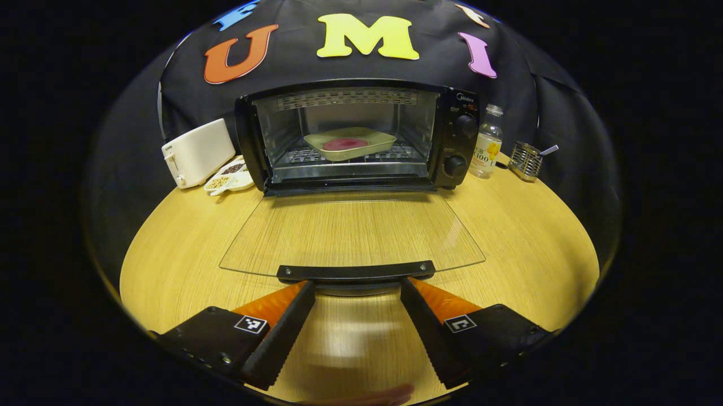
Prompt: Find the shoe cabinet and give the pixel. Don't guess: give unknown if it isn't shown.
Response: unknown

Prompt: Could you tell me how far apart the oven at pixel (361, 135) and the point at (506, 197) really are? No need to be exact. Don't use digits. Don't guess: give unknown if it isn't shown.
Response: Thirty-four centimetres.

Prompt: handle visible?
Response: Yes.

